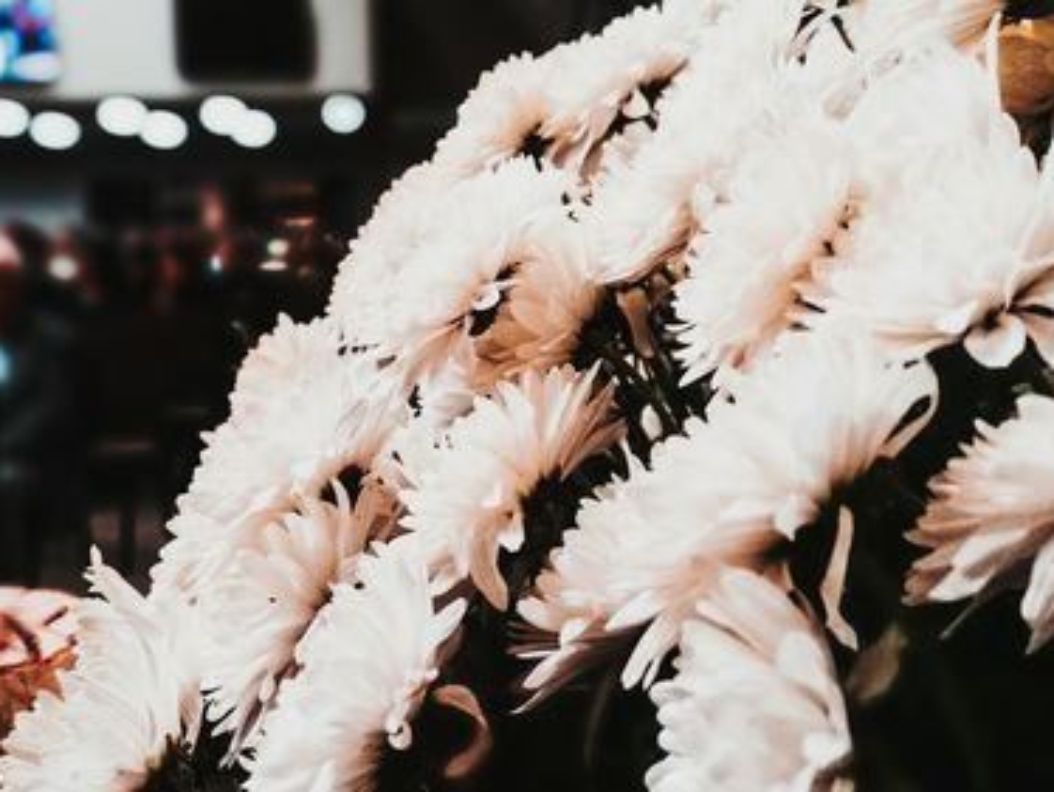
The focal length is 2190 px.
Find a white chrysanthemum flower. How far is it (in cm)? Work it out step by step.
Location: (722, 503)
Opposite edges: (528, 680), (925, 364)
Size in the image = √((925 − 528)² + (680 − 364)²) = 507 px
Real size ≈ 10.9 cm
Depth = focal length × real size / size in the image = 2190 × 10.9 / 507 = 47.1 cm
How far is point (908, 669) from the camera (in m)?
0.456
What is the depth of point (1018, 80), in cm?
52.7
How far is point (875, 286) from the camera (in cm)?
47.7
